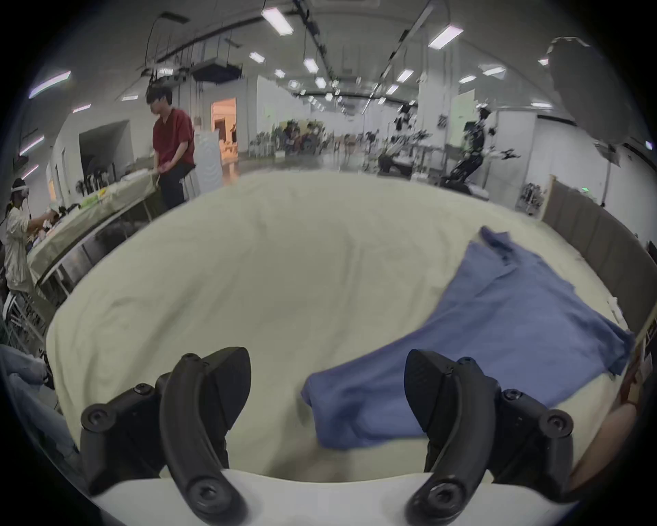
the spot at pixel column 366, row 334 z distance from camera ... 17.8 cm
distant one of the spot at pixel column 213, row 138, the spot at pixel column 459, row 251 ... The spot at pixel column 213, row 138
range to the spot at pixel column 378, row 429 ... 10.2 cm
